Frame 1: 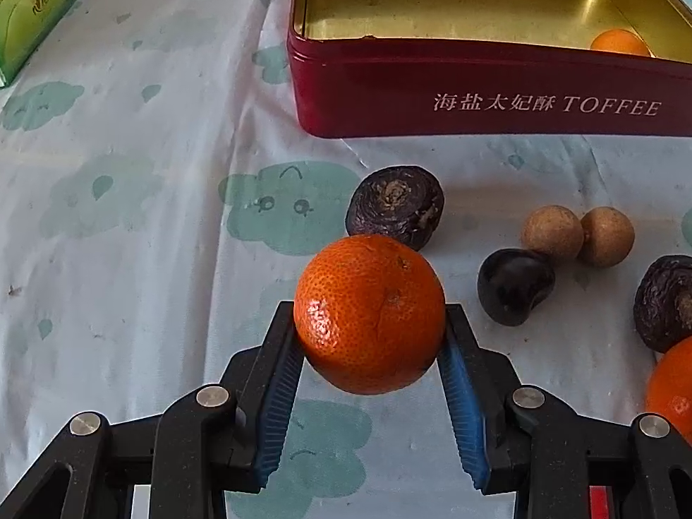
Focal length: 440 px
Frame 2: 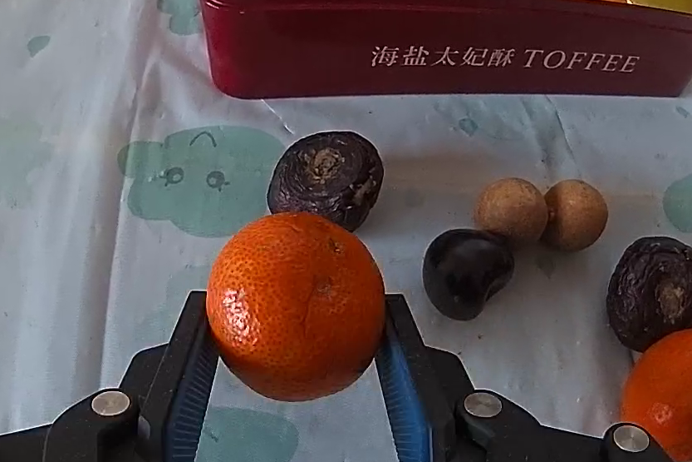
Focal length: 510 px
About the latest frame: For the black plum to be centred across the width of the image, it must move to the left.
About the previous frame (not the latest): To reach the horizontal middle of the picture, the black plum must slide left.
